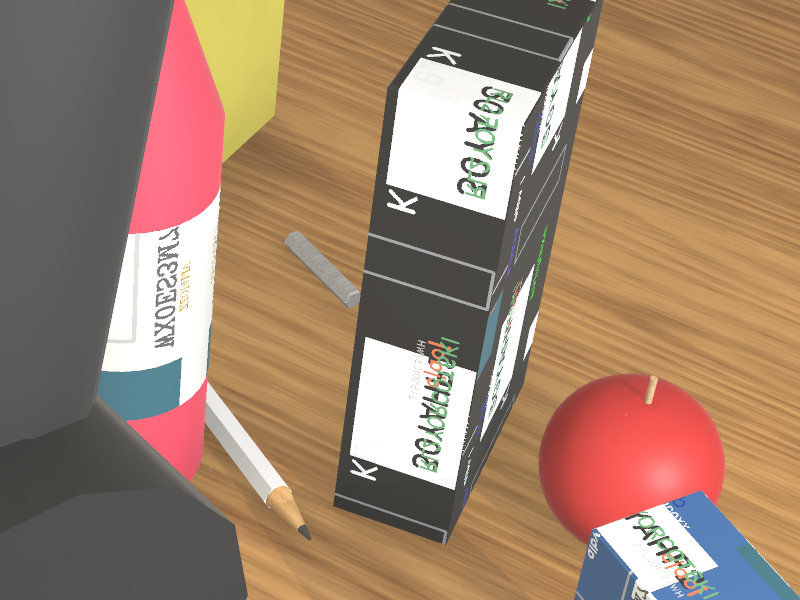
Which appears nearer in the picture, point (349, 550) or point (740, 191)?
point (349, 550)

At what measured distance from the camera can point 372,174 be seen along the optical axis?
790 millimetres

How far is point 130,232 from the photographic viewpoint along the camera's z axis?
0.55 meters

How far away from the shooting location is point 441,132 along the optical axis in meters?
0.53

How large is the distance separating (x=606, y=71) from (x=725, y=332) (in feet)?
0.62

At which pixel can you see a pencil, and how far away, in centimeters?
(252,461), 63.4 centimeters

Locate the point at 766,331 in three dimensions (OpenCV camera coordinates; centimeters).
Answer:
(14.4, 1.2, 73.8)

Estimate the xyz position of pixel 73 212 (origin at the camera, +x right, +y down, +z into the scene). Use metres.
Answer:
(-0.055, -0.015, 0.317)

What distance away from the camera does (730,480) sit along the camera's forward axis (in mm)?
669

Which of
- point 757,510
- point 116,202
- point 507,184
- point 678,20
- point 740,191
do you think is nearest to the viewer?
point 116,202

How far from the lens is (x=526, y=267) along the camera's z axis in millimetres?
611

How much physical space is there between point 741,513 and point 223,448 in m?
0.18

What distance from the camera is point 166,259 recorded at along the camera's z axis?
1.850 ft

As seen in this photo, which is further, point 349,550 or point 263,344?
point 263,344

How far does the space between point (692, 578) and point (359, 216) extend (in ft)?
0.99

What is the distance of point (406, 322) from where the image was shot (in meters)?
0.58

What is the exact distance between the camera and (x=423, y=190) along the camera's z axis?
54.7 centimetres

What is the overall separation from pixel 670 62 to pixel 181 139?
1.318 feet
